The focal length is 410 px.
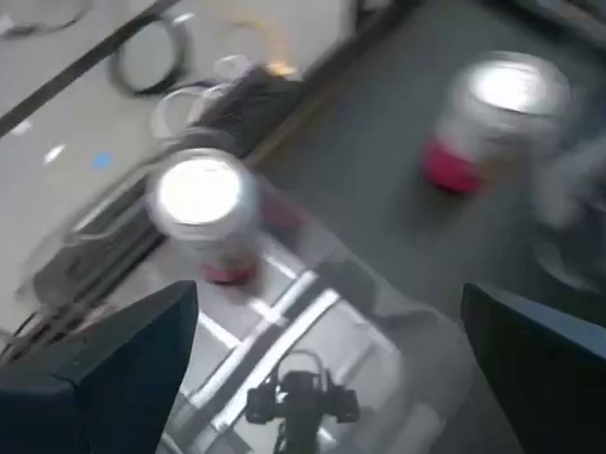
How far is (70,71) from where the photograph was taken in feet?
4.914

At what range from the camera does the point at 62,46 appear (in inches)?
60.88

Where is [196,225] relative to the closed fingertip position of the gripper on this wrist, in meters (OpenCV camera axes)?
(-0.075, -0.022, 0.143)

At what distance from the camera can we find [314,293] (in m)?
0.354

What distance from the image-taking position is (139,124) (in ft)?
4.637

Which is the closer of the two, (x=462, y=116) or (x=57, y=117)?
(x=462, y=116)

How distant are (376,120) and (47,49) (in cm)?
163.7

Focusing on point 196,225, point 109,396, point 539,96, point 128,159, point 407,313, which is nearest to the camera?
point 109,396

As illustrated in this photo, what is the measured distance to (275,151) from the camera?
0.407 metres

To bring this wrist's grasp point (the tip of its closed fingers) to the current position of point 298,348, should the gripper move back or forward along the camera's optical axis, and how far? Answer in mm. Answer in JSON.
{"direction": "forward", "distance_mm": 228}

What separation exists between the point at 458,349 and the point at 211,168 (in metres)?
0.247

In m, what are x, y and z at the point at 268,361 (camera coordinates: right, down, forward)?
(-0.028, 0.110, 0.333)

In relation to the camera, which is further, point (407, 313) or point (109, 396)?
point (407, 313)

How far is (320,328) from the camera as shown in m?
0.343

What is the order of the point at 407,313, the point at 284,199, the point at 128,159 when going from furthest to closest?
the point at 128,159 > the point at 284,199 > the point at 407,313

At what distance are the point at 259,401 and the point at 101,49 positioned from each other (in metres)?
1.620

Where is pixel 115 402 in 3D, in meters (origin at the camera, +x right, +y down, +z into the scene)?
(-0.032, 0.030, 0.069)

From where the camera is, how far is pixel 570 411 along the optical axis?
0.070 meters

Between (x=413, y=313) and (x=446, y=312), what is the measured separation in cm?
2.8

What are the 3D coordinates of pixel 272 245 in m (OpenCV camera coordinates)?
(-0.028, 0.017, 0.370)

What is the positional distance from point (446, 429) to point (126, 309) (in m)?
0.310

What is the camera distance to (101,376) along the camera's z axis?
0.065 meters

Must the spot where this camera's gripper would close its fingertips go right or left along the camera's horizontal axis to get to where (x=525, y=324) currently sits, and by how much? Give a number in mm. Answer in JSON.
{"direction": "right", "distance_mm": 35}

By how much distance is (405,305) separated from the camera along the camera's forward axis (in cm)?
35.2

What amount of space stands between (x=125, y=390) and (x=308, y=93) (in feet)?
1.302

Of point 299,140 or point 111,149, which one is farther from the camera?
point 111,149

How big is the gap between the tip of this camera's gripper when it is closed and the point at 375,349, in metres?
0.247
